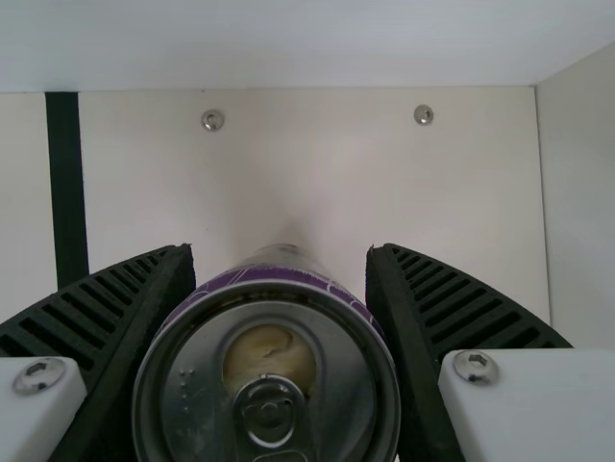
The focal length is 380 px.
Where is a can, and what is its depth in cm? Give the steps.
Position in the image: (270, 386)
Endpoints: (147, 353), (388, 353)
Apparent size = 388 - 147 = 241 px
Actual size: about 5.0 cm
Depth = focal length * actual size / apparent size = 380 * 5.0 / 241 = 7.9 cm
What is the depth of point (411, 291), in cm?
9.3
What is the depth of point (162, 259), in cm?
10.6
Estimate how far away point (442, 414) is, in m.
0.061
